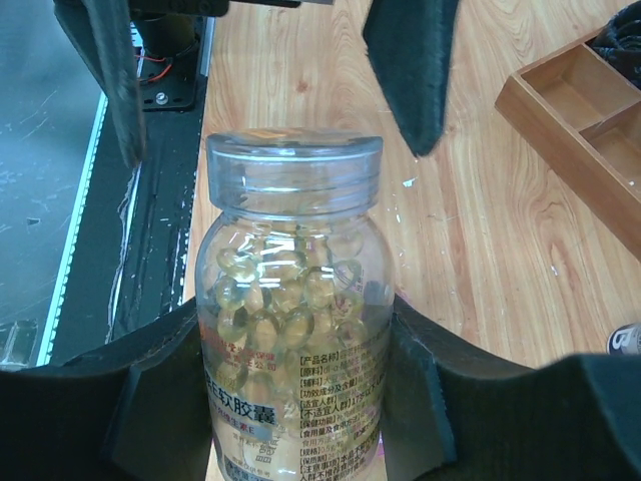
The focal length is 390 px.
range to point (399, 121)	14.6 cm.
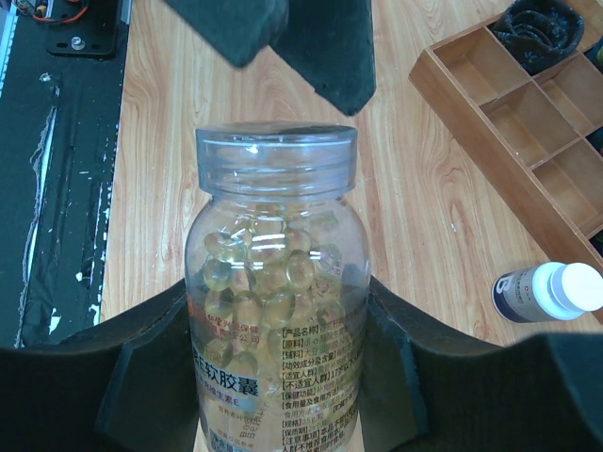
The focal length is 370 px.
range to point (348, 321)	8.9 cm.
